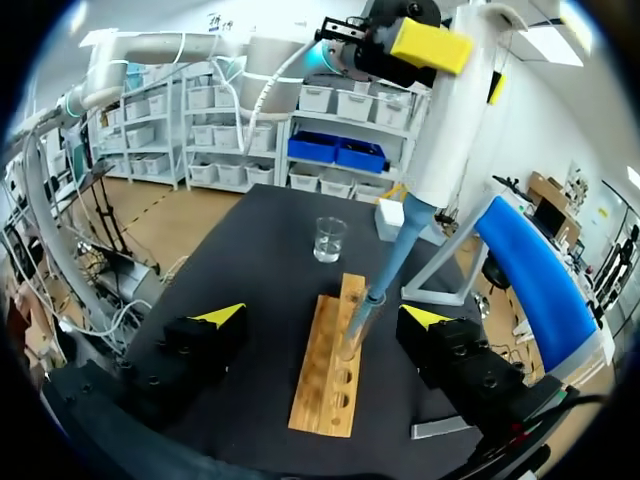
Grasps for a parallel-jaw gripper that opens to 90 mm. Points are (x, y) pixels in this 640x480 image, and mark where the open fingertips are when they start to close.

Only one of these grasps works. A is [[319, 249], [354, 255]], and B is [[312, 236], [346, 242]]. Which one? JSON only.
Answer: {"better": "B", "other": "slips"}

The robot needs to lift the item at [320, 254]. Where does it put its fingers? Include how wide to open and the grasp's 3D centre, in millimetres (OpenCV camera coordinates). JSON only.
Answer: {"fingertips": [[310, 233], [348, 240]], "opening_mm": 85, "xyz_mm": [12, 8, 458]}

